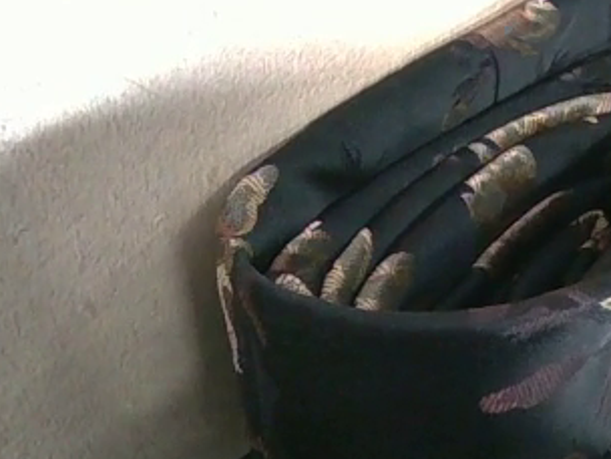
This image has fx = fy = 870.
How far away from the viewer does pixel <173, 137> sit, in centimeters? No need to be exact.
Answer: 12 centimeters.
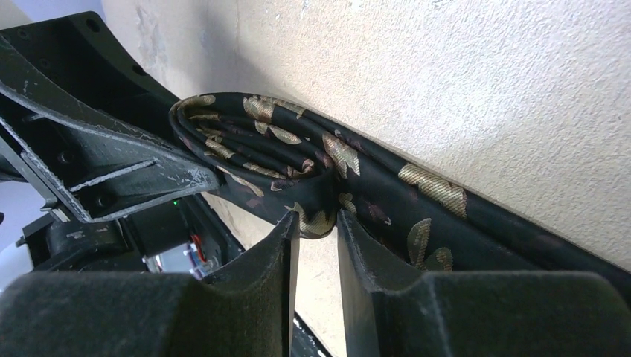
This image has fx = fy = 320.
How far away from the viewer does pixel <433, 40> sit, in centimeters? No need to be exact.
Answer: 10 centimeters.
